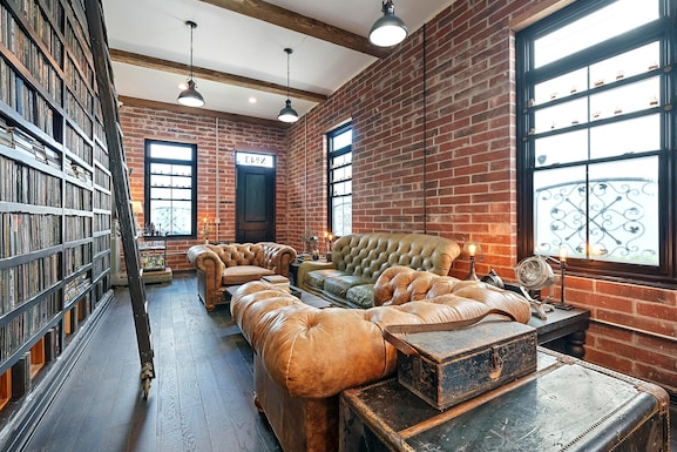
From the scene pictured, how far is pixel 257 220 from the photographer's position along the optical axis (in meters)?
6.78

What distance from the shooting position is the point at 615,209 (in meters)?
2.15

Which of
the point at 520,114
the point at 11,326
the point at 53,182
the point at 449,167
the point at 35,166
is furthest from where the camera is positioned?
the point at 449,167

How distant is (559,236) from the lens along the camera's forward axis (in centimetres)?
246

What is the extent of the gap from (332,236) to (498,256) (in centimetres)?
277

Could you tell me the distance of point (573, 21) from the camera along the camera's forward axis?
93.2 inches

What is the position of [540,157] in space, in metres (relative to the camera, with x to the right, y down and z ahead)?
(1.63, -0.55, 2.56)

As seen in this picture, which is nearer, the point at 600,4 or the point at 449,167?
the point at 600,4

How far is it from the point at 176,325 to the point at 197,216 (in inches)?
141

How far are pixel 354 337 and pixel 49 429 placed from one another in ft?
5.85

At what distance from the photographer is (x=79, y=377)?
1.99 m

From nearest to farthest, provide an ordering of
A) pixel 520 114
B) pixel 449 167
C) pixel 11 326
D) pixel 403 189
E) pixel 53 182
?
pixel 11 326, pixel 53 182, pixel 520 114, pixel 449 167, pixel 403 189

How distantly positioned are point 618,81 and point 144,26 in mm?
4378

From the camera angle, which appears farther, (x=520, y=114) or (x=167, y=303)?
(x=167, y=303)

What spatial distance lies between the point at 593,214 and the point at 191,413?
2919 mm

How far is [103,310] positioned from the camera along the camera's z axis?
3.33 m

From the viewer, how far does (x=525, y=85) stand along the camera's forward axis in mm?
2620

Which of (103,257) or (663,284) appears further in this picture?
(103,257)

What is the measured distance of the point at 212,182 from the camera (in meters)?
6.25

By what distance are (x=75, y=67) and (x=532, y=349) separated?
3651 mm

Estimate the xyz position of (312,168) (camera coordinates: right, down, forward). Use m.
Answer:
(-0.52, -1.11, 5.87)

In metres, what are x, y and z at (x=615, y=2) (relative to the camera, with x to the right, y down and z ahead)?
(1.86, -1.51, 2.16)

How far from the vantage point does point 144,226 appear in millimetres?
5672
